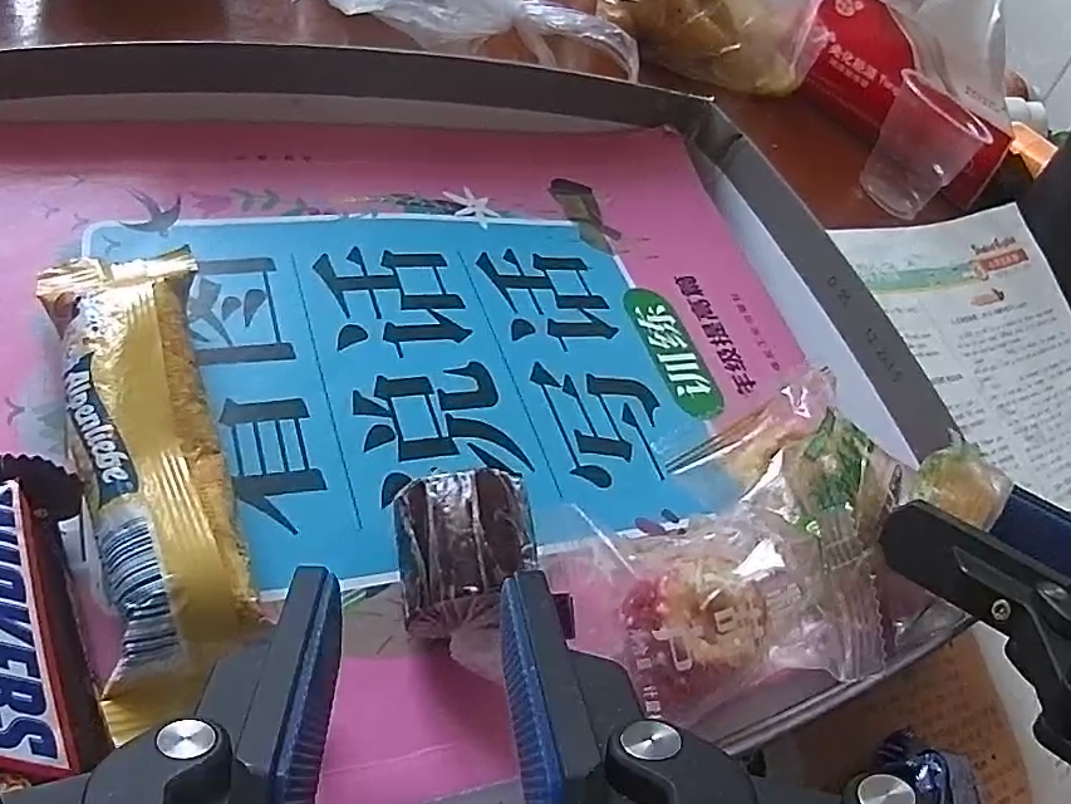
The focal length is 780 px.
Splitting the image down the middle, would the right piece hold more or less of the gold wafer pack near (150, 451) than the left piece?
Less
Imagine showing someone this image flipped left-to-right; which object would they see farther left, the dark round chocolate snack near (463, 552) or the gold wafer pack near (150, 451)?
The dark round chocolate snack
